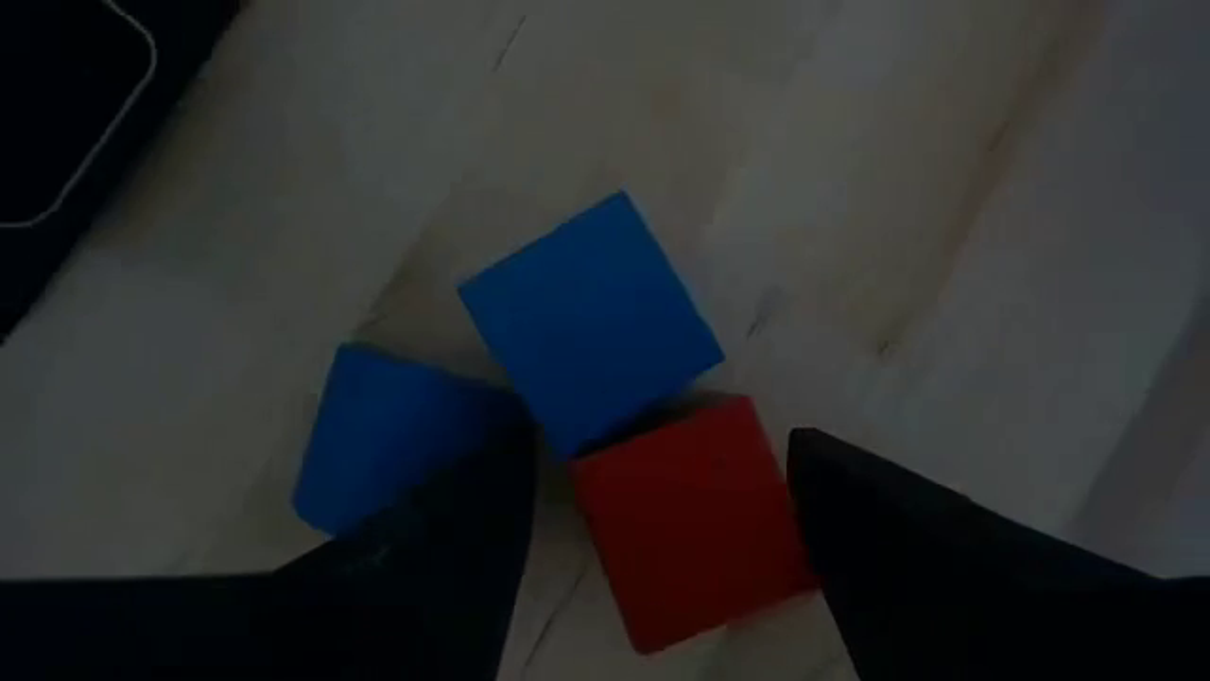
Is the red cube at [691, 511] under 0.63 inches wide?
nope
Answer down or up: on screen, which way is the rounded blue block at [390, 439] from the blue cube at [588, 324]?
down
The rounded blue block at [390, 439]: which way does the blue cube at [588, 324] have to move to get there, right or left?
left
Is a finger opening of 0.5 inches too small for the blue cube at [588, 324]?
yep
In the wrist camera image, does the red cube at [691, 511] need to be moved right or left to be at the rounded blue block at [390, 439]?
left
